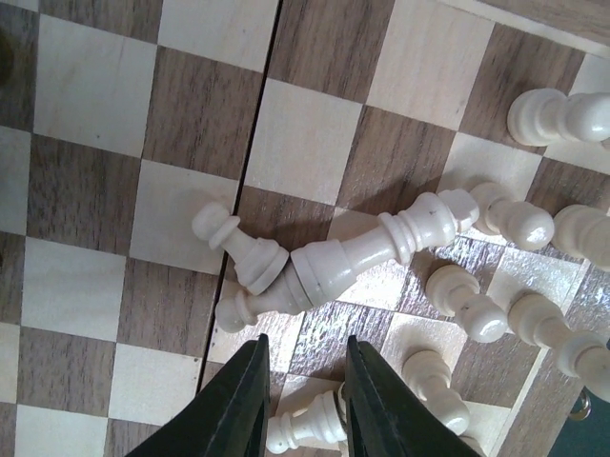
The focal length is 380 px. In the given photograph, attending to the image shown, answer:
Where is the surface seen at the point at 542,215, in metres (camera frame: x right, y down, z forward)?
(0.059, -0.004, 0.092)

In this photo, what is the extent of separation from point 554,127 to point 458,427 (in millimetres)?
88

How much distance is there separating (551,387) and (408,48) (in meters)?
0.135

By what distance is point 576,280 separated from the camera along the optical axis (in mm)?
129

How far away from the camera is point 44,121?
0.332 feet

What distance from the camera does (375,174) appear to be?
0.112 meters

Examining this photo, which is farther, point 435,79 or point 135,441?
point 135,441

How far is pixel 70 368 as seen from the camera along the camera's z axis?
0.403 ft

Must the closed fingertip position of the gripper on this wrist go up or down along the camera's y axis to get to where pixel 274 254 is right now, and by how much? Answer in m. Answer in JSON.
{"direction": "up", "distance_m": 0.026}

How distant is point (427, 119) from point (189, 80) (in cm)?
6.8

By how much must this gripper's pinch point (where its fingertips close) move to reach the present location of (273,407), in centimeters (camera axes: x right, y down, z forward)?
(-1.3, 3.1, 3.7)

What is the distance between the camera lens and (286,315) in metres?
0.123

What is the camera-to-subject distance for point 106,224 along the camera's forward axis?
0.362ft

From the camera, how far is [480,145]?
0.369 feet

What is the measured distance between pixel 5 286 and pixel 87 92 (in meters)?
0.065

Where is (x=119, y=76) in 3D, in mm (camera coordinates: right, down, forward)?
(-50, -41, 99)

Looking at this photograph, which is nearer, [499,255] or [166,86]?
[166,86]

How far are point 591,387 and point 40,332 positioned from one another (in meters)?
0.164

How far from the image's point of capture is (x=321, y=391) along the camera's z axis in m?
0.133

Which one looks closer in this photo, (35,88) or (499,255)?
(35,88)

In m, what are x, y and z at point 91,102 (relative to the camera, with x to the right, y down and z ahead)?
(-0.059, -0.035, 0.101)

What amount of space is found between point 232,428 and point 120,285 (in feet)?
0.252

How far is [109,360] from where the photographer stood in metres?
0.123

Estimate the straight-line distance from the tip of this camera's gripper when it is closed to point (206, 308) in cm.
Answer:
4.2

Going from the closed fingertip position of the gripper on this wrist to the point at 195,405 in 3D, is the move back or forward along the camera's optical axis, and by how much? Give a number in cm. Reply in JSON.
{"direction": "back", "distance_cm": 3.6}
